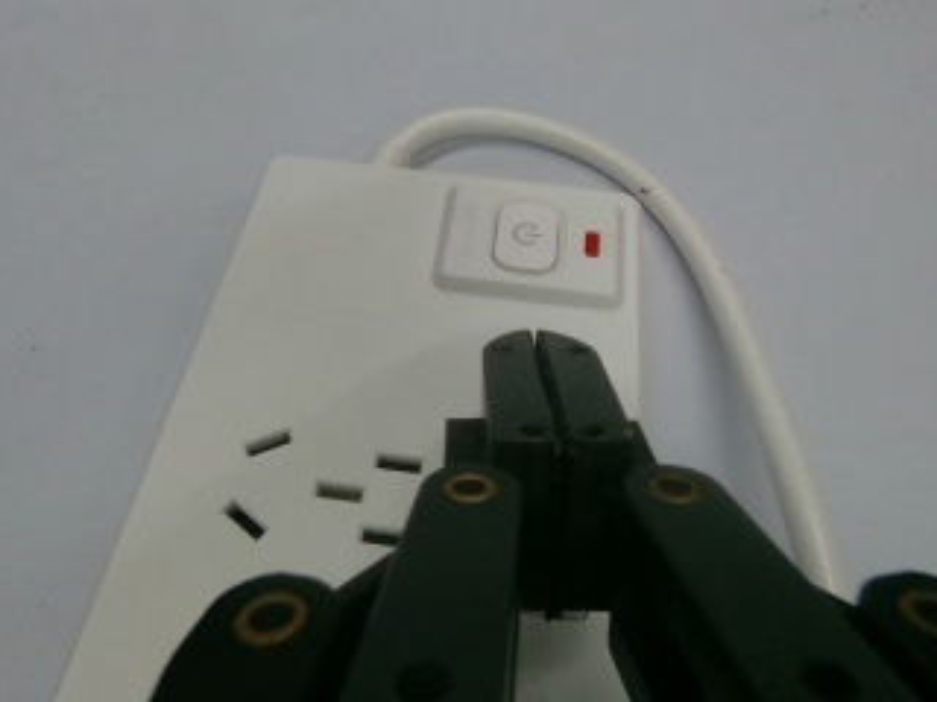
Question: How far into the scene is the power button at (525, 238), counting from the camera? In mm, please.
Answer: 132 millimeters.

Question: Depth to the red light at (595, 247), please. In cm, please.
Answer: 13 centimeters.

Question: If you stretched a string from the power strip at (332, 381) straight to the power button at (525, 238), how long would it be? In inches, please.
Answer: 2 inches.

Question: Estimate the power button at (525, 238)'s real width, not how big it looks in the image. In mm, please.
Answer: 13 millimeters.

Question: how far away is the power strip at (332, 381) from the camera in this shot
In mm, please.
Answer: 118 millimeters.

